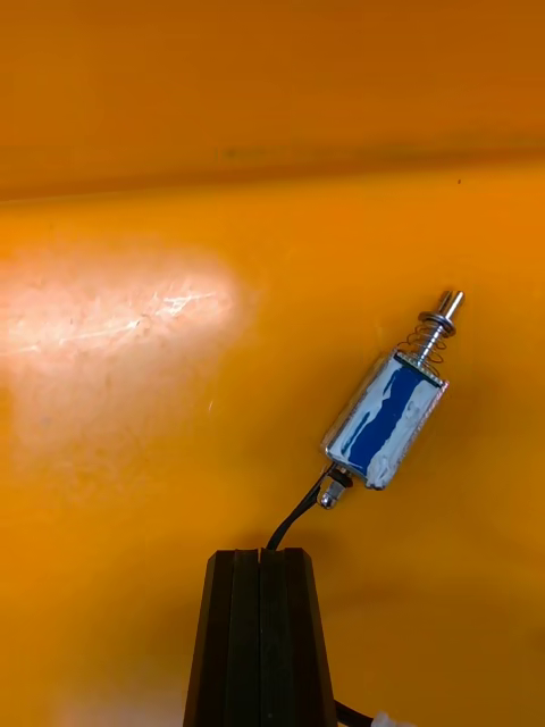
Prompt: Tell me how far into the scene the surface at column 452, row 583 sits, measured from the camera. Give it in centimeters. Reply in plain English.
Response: The surface at column 452, row 583 has a depth from the camera of 11.4 centimeters.

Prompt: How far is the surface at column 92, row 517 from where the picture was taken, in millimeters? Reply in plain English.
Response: The distance between the lens and the surface at column 92, row 517 is 115 millimeters.

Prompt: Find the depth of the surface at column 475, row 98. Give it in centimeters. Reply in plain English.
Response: The camera is separated from the surface at column 475, row 98 by 9.6 centimeters.

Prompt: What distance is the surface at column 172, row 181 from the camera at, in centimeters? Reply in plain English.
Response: Relative to the camera, the surface at column 172, row 181 sits at a depth of 11.7 centimeters.

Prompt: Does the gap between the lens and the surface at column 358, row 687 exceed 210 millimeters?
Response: nope

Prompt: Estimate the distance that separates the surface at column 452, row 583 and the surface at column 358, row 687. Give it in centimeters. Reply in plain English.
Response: distance from the surface at column 452, row 583 to the surface at column 358, row 687 is roughly 3.6 centimeters

